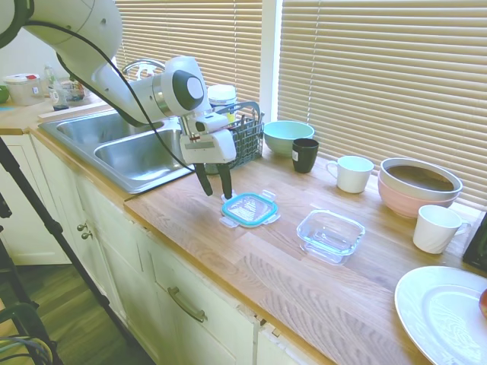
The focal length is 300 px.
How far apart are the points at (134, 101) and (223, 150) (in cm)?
21.4
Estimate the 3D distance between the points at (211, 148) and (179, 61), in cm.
20.4
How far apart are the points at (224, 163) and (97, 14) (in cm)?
40.3
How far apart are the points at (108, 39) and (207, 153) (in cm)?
35.4
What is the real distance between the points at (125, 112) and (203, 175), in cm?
26.1
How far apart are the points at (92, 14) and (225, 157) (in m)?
0.37
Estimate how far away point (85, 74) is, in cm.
48.6
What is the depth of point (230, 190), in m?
0.76
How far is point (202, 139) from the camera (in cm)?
72.4
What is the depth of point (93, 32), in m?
0.40
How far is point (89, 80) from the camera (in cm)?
51.1
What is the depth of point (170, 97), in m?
0.60
